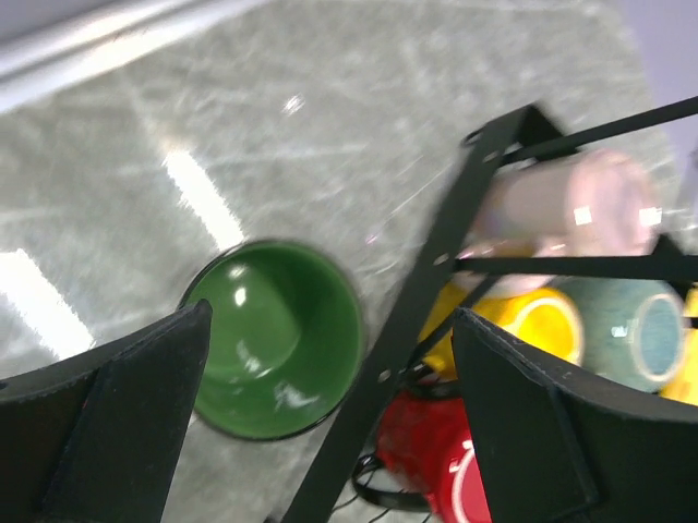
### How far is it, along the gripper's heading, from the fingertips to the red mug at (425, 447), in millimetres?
6

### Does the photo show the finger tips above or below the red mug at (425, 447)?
above

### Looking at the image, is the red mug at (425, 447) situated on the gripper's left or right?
right

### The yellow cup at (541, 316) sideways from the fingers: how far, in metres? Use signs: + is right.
0.136

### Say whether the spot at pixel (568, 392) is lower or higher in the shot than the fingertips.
lower

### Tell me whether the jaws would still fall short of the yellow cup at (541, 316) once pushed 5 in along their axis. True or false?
false

